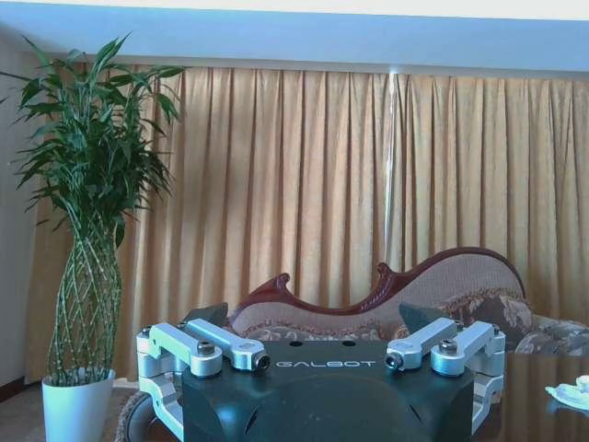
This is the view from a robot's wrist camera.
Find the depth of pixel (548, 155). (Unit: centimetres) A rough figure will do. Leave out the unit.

262

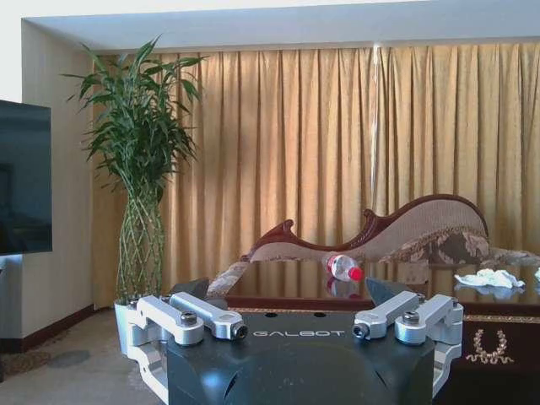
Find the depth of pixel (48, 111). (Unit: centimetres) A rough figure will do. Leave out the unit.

213

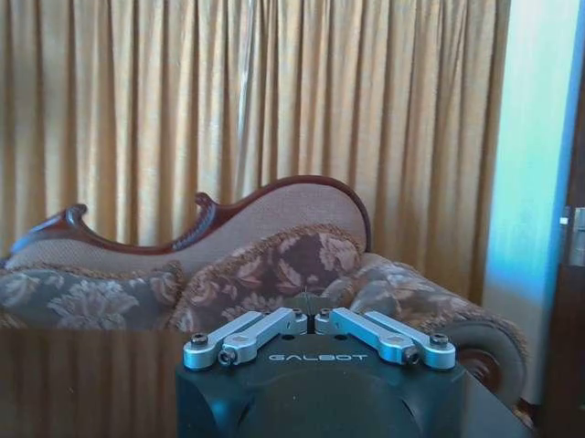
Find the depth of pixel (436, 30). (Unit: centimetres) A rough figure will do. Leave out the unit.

222

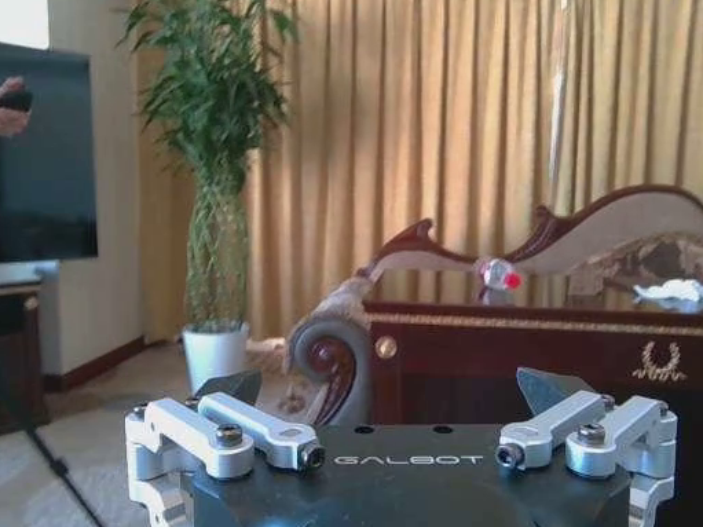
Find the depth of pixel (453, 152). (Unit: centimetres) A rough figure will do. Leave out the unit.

309

